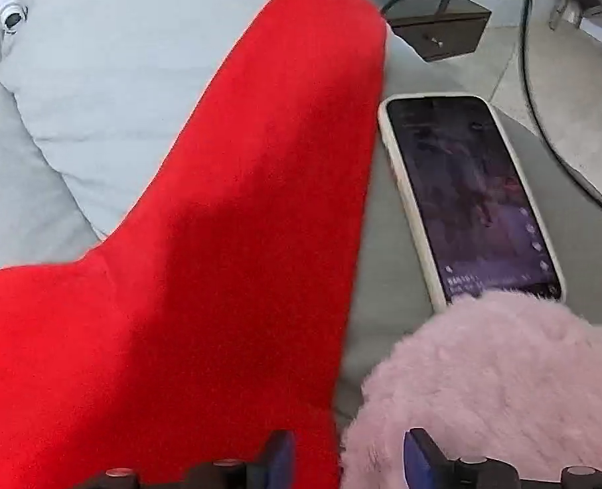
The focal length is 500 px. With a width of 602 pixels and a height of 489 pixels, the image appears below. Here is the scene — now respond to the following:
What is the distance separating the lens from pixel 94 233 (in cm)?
30.6

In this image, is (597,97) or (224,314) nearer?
(224,314)

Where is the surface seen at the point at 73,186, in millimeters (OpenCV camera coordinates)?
(-161, -45, 323)

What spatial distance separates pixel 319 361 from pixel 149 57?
10.30 inches

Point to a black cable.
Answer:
[573, 176]

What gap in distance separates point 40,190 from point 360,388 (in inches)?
10.52

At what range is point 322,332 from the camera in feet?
0.837

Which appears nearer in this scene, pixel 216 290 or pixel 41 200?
pixel 216 290

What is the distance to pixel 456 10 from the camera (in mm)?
786

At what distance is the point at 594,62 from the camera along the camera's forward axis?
7.326ft

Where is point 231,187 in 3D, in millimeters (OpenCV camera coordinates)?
(-38, -32, 271)

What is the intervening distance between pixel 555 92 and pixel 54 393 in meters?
2.076

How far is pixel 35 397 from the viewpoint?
0.202m

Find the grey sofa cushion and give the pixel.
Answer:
[137,22]

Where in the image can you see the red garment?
(137, 321)

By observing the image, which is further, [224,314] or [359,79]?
[359,79]

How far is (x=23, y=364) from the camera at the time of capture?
0.705ft

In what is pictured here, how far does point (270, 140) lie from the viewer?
0.290 meters

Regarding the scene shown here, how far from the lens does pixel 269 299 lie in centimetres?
25.4

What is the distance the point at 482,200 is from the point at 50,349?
0.262 metres

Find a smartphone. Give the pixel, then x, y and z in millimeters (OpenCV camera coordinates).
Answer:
(472, 195), at (106, -33, 295)
